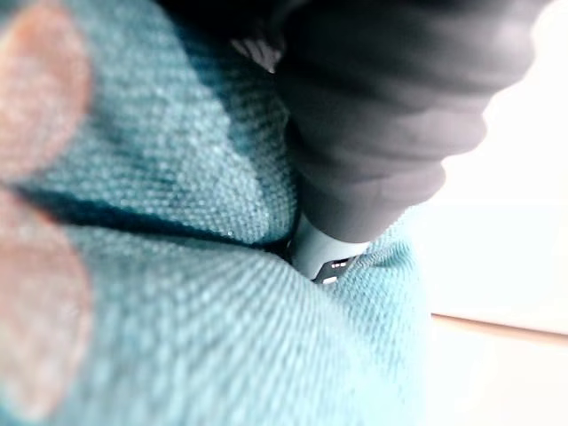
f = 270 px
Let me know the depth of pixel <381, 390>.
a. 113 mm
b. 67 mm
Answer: b
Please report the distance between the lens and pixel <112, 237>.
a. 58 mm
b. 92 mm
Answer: a
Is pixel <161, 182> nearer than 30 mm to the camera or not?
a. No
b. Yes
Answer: a
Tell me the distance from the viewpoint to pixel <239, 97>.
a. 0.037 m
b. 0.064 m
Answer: b
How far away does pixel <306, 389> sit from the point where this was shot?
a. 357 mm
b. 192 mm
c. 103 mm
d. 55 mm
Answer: d
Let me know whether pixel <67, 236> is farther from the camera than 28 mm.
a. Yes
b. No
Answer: a
